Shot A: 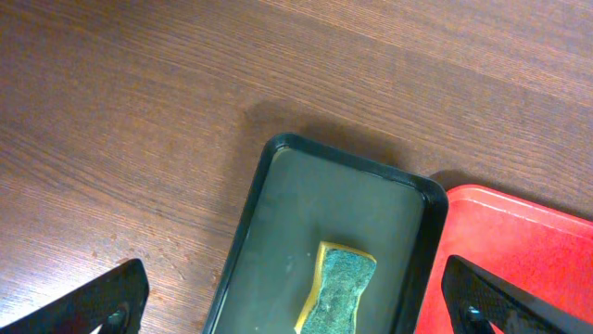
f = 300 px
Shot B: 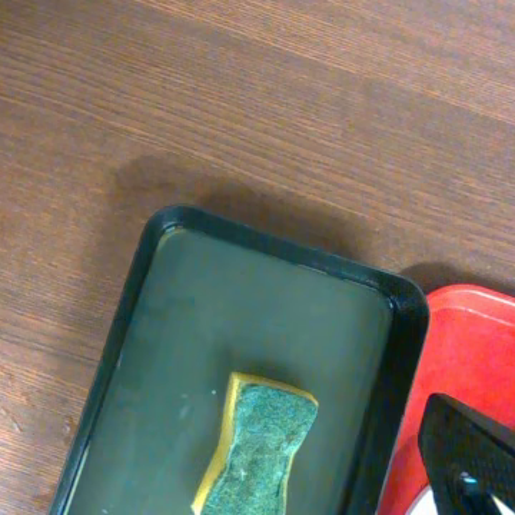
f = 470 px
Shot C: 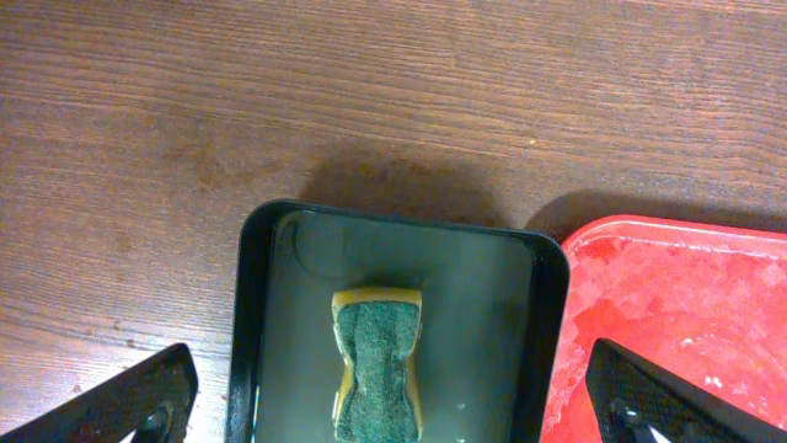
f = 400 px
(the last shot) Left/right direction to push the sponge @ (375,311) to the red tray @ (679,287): right.
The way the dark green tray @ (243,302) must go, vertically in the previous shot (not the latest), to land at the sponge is down.
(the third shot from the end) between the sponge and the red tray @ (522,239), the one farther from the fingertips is the red tray.
